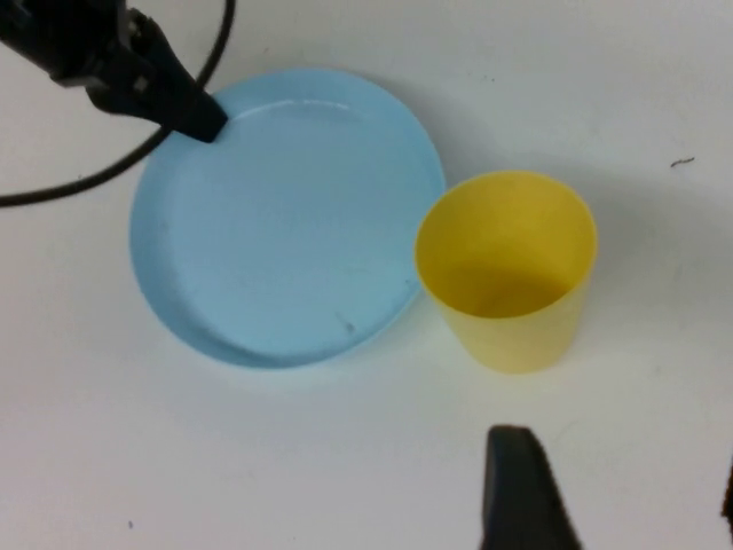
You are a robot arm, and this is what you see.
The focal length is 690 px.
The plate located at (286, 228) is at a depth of 44.7 cm.
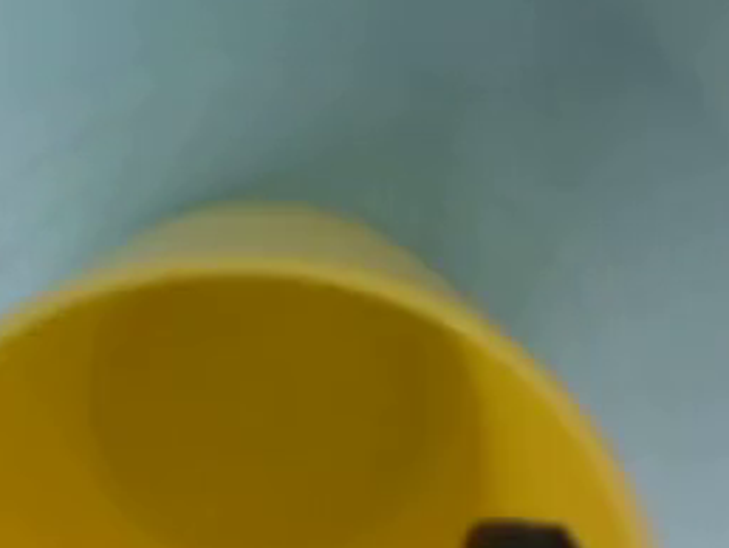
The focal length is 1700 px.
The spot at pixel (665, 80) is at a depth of 24.1 cm.
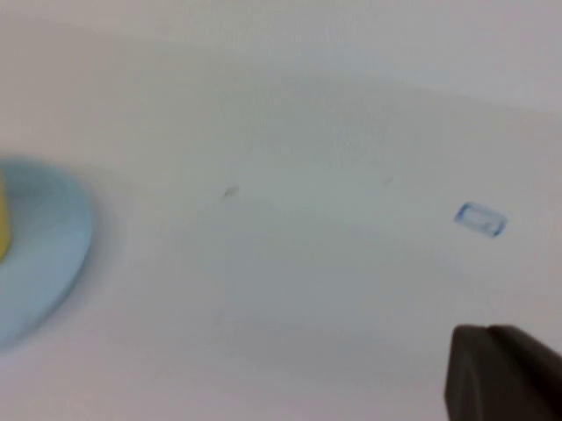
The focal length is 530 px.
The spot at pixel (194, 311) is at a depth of 39.1 cm.
